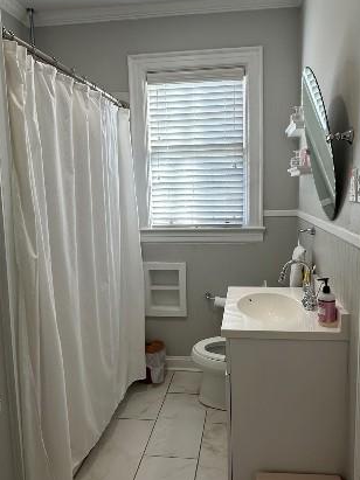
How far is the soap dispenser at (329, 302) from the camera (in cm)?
153.5
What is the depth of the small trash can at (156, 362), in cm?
282.6
